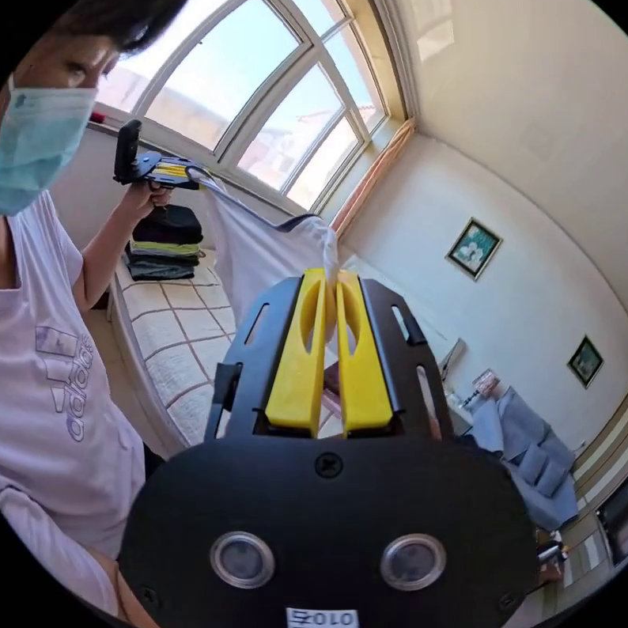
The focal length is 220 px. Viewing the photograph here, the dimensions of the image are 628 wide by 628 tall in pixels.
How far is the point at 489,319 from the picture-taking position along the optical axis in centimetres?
194.8

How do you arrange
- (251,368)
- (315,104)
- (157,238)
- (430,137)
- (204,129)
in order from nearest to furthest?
(251,368) < (157,238) < (204,129) < (315,104) < (430,137)

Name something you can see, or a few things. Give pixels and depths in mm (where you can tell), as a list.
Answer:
- grey sofa [531,452]
- checked quilt [168,332]: 785 mm
- shirt [262,253]

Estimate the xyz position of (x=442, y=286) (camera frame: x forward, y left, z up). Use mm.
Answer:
(2202, -1434, 297)

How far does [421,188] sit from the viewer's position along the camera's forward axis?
2145 millimetres

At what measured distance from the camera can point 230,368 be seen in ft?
0.248

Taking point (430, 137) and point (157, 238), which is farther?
point (430, 137)

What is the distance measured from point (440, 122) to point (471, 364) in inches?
104.63

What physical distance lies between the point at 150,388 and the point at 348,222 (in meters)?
2.510

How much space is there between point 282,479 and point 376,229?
9.128 ft

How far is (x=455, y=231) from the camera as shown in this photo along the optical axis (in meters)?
2.042

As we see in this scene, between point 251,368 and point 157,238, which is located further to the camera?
point 157,238

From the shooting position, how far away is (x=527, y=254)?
1631 mm

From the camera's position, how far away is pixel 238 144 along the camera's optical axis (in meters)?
1.266

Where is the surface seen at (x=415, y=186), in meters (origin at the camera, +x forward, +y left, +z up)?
(2.172, -1.181, 1.508)

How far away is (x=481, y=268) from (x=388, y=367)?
2.649 metres

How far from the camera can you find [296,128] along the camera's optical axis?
148.9 centimetres

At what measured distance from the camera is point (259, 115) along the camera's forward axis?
116.4cm
